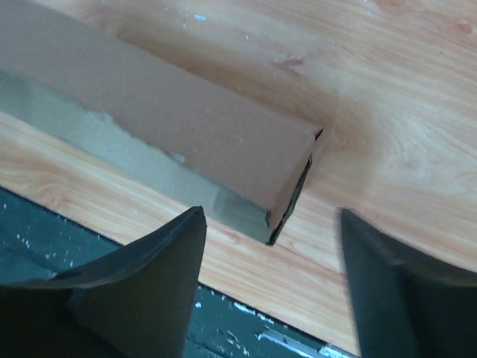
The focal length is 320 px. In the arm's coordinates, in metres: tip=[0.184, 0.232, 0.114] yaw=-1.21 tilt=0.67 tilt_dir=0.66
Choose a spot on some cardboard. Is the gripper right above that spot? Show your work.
Cardboard: at (219, 152)
Going straight down, the gripper lands at: (262, 212)
Offset right in the image ≈ -0.019 m
Offset up in the image ≈ 0.028 m
Image right, in the arm's axes = (cos(yaw), sin(yaw)) = (cos(-1.21), sin(-1.21)) = (0.353, -0.936)
Image up, in the arm's axes = (-sin(yaw), cos(yaw)) = (0.936, 0.353)
Move = offset right × image right + offset up × image up = -0.019 × (0.353, -0.936) + 0.028 × (0.936, 0.353) = (0.020, 0.028) m
Target = tip + move = (0.184, 0.232) + (0.020, 0.028) = (0.204, 0.260) m
Distance to move = √(0.020² + 0.028²) = 0.034 m
Lined up (within 0.02 m)? 0.034 ≥ 0.02, so no
